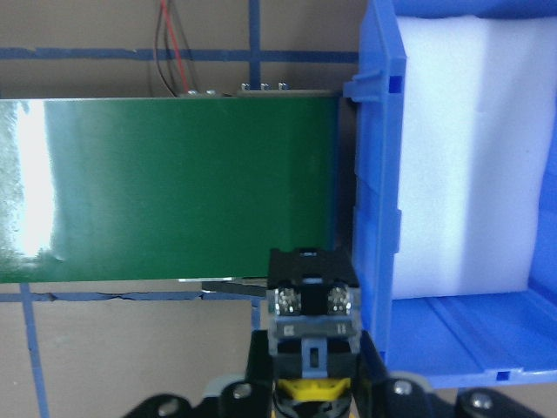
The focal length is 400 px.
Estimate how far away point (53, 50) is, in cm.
36.1
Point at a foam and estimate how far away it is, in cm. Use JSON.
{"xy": [482, 74], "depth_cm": 35.6}
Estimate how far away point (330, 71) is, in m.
0.376
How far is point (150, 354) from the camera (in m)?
0.444
